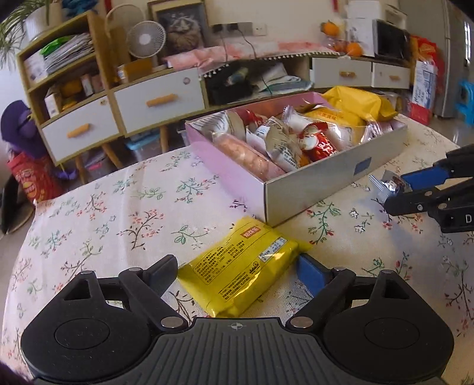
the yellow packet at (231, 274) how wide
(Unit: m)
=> Approx. 0.045 m.
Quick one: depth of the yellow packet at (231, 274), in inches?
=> Approx. 5.2 in.
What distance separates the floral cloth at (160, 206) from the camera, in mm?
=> Approx. 232 mm.
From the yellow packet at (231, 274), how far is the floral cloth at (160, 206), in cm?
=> Approx. 13.4 cm.
